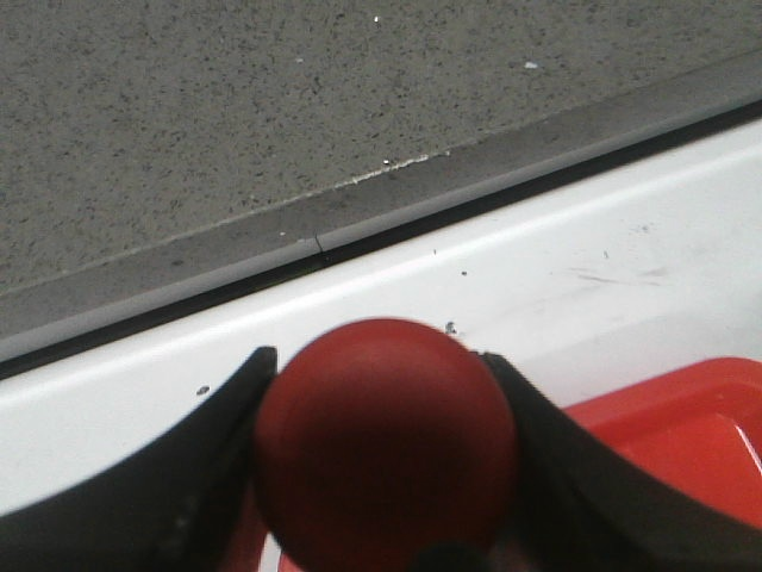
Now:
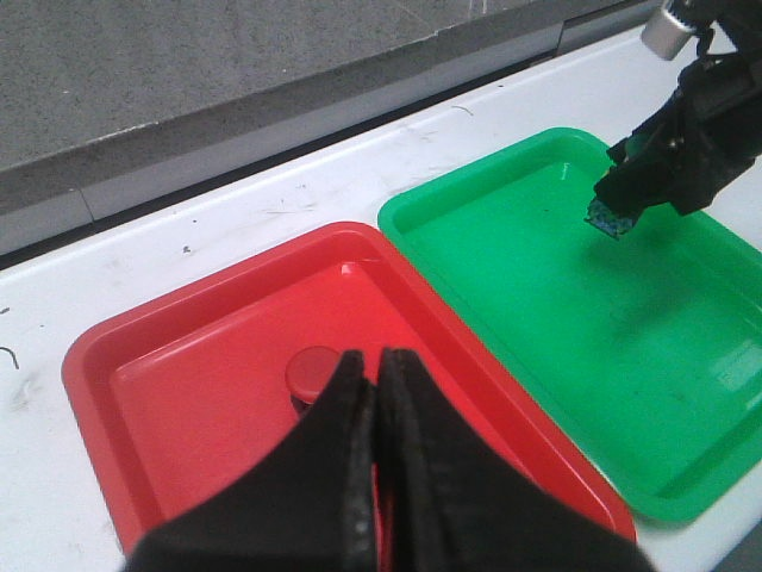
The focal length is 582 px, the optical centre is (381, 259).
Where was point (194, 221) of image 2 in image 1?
[463, 272]
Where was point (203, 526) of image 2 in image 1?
on the gripper
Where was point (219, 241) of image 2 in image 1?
[502, 323]
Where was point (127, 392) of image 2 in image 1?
out of view
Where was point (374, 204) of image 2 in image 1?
out of view
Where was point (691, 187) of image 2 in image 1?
out of view
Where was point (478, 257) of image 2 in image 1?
out of view
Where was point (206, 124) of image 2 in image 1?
[524, 144]
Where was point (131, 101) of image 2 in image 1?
[405, 94]
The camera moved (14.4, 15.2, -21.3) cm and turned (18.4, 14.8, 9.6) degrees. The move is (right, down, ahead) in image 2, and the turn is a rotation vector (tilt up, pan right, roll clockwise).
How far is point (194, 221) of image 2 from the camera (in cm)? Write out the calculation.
In image 1: (463, 272)
Lens distortion: small
Without the rotation = (463, 272) rotated by (-18.4, -14.8, -9.6) degrees = (329, 465)
Parallax in y = 465 - 221 = 244 px
Pixels from centre = 465 - 259 = 206 px
Depth = (focal length × move down - pixels from centre × move ahead) / parallax = (582 × 15.2 - 206 × (-21.3)) / 244 = (8846.4 - (-4387.8)) / 244 = 13234.2 / 244 = 54.2 cm
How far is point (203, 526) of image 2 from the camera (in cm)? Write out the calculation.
In image 1: it moves with the camera, so can't triangulate
Estimated depth ≈ 6.0 cm
